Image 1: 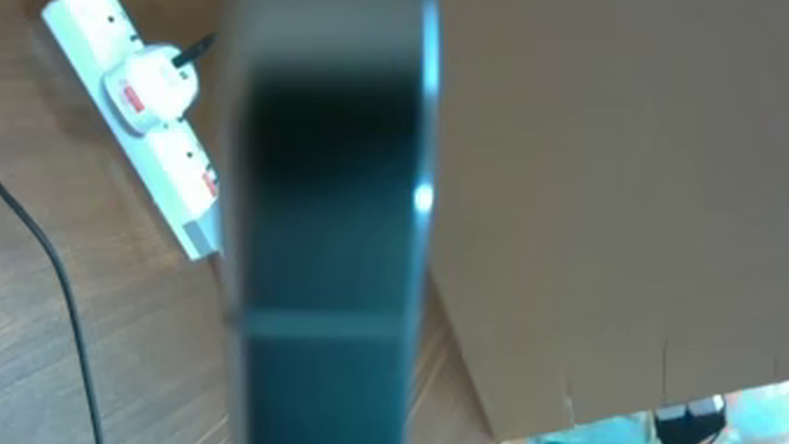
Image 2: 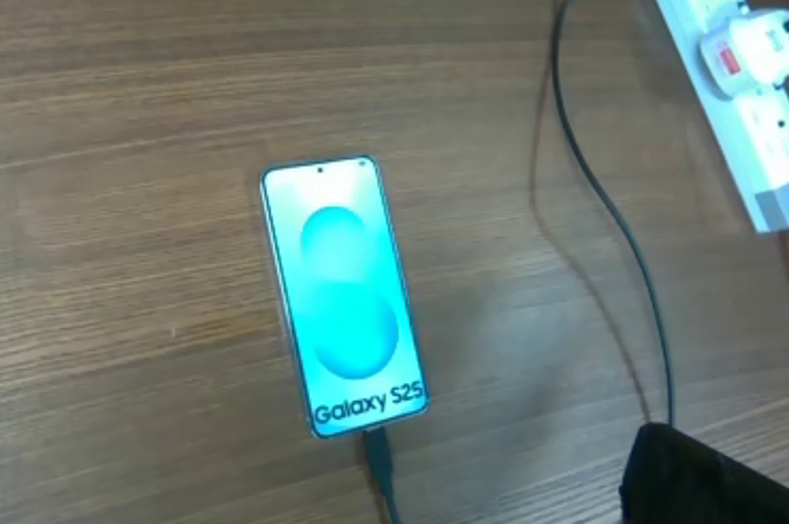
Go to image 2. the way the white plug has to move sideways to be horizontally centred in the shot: left.
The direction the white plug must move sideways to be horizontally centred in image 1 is right.
